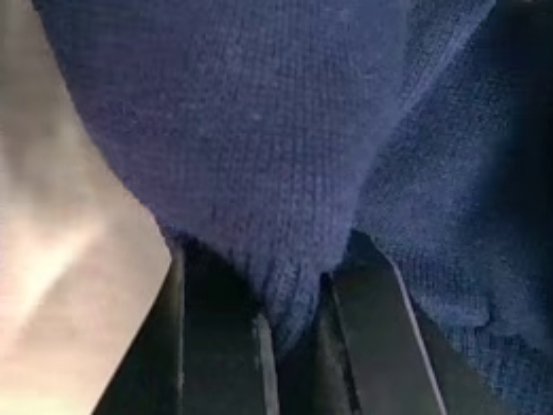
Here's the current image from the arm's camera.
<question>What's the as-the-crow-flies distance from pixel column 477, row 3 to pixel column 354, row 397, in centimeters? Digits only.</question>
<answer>4.3</answer>
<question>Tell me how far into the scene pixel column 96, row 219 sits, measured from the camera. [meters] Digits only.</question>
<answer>0.108</answer>
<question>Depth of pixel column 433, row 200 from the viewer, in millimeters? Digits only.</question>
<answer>95</answer>
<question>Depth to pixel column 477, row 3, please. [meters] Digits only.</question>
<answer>0.086</answer>
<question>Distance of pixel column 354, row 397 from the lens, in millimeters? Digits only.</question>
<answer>67</answer>
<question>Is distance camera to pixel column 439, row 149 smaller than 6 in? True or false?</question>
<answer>True.</answer>
